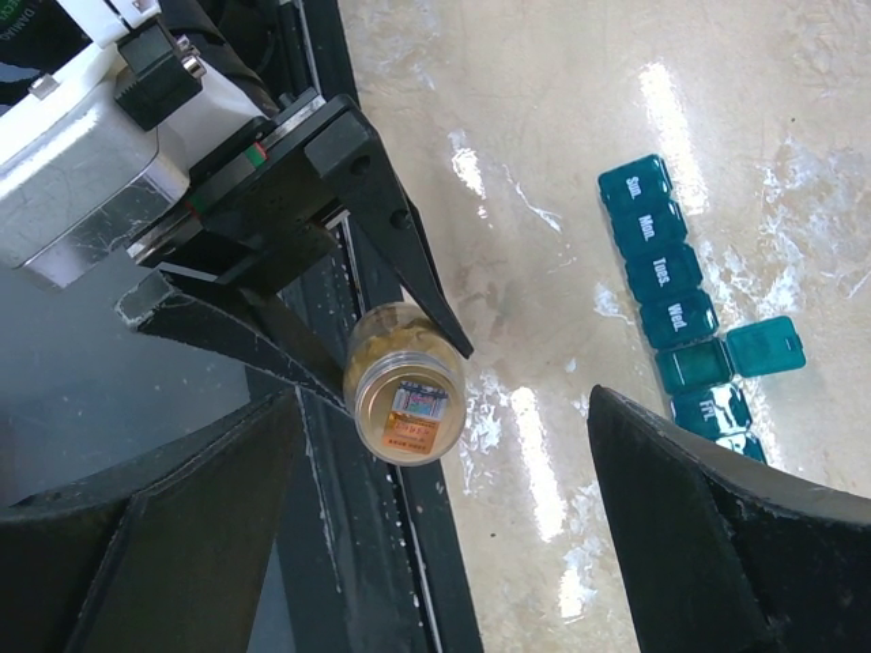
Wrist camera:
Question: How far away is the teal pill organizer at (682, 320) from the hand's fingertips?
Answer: 21.7 centimetres

